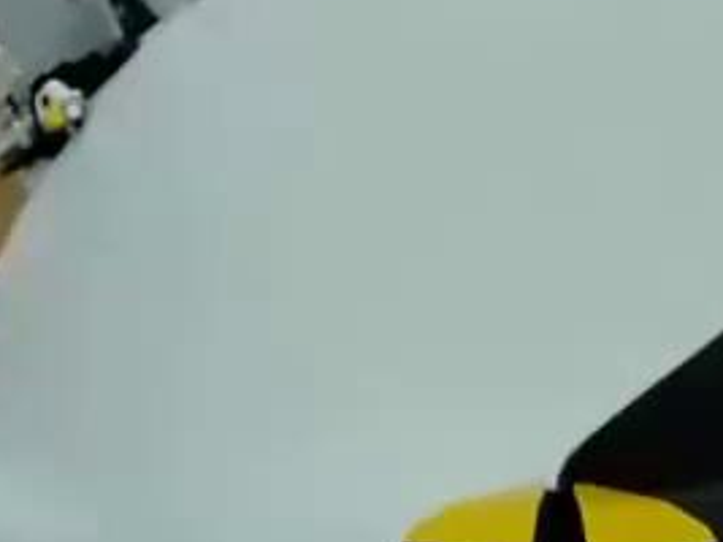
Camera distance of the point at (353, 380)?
Around 18.0 cm.
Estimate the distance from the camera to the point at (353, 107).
About 28.6 cm.
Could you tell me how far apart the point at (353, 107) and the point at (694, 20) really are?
It's about 16.8 cm.
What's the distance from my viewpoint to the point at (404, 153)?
Looks like 23.4 cm.
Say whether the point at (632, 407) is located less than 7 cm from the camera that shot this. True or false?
False
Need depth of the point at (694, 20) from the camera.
I'd estimate 18.2 cm.
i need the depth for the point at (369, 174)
Roughly 24.0 cm from the viewpoint.
